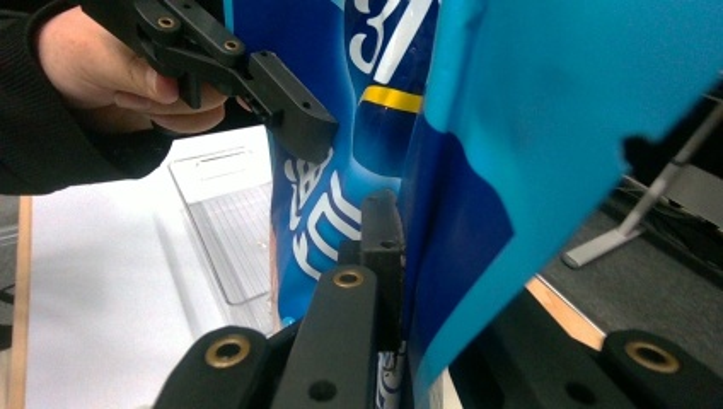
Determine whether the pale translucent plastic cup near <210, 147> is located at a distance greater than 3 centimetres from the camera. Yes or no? I can't see the pale translucent plastic cup here.
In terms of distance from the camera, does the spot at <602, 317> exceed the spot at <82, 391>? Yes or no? Yes
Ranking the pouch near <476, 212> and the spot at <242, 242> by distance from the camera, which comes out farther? The spot at <242, 242>
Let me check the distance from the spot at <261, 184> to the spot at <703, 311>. 163.0 centimetres
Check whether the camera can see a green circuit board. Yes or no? No
